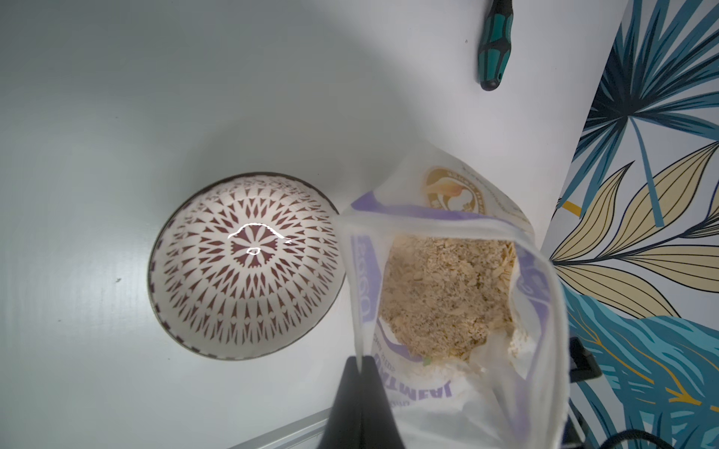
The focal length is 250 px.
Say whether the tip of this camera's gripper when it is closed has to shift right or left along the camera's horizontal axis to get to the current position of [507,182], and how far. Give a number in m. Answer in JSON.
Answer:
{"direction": "right", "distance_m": 0.230}

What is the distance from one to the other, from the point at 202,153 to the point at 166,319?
0.098 metres

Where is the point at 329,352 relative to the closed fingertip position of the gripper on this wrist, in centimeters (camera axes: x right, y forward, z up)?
(-3.3, 18.4, -8.4)

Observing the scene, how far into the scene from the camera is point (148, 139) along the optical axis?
0.150 m

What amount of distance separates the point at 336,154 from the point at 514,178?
0.317 meters

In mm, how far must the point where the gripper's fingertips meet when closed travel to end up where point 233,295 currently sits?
127

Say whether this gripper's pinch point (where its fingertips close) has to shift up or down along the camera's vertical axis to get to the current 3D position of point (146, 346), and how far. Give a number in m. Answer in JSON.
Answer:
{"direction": "down", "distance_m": 0.032}

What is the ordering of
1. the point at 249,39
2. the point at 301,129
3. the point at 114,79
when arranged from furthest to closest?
1. the point at 301,129
2. the point at 249,39
3. the point at 114,79

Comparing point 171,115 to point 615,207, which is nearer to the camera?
point 171,115

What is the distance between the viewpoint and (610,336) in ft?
1.561

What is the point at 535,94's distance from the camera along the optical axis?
363 mm

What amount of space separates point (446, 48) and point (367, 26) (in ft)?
0.318

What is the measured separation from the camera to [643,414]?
43.8 cm

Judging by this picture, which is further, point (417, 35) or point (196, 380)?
point (417, 35)

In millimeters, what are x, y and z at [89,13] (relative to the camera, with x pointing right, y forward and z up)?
(-136, 126, 99)

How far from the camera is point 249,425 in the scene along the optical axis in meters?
0.248

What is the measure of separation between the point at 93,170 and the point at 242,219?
0.264 ft

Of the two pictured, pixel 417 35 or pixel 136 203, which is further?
pixel 417 35

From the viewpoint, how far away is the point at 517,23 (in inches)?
11.91

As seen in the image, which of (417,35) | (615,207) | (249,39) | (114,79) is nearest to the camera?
(114,79)

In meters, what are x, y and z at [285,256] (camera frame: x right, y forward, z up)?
(-0.059, 0.203, -0.025)

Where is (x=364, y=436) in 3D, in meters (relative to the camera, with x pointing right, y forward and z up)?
(0.001, 0.060, -0.048)

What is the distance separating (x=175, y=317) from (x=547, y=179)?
1.846 ft

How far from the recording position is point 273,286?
7.88 inches

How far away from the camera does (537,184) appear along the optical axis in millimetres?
442

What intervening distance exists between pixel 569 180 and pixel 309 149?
59.5 cm

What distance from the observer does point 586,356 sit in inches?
7.16
